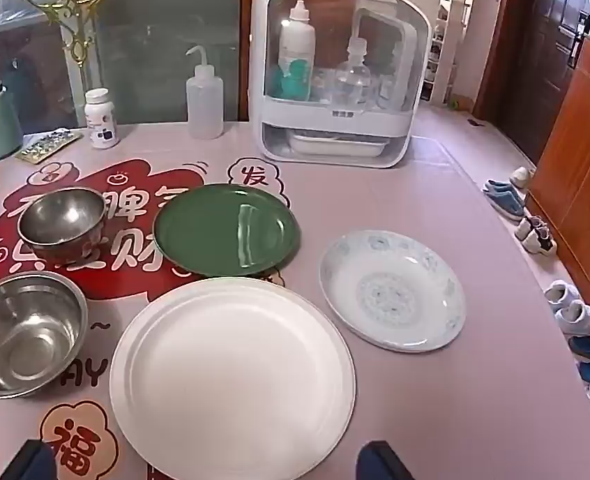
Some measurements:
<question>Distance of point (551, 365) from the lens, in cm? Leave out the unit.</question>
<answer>45.5</answer>
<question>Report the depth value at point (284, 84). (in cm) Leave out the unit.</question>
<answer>61.5</answer>
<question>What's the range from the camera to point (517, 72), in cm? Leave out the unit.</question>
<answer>274.8</answer>
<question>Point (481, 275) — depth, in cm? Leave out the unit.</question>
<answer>55.3</answer>
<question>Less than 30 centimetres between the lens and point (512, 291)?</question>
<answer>No</answer>
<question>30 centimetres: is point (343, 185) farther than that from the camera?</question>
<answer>Yes</answer>
